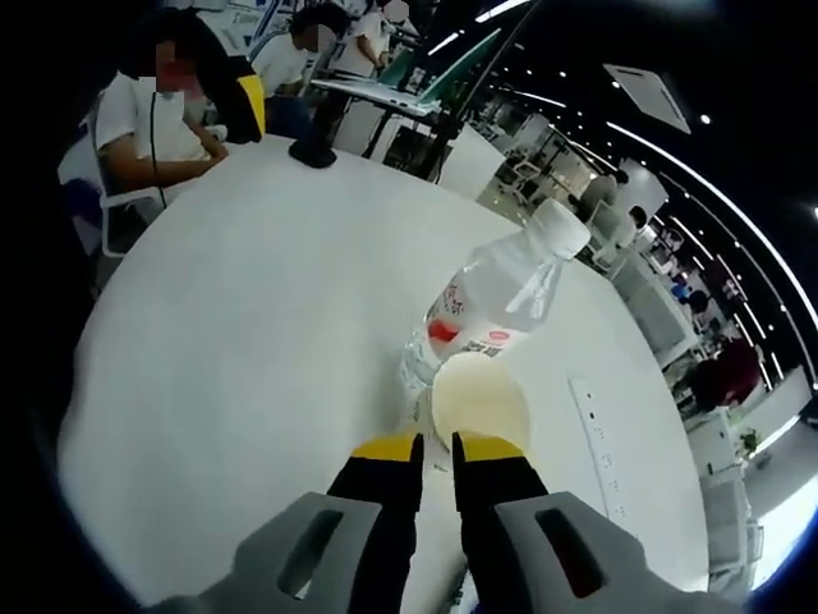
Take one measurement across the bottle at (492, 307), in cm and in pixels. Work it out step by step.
Real size ≈ 6.4 cm
Endpoints: (461, 269), (520, 341)
Apparent size = √((520 − 461)² + (341 − 269)²) = 93 px
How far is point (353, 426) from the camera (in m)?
0.197
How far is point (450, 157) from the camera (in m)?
1.783
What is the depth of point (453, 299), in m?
0.188
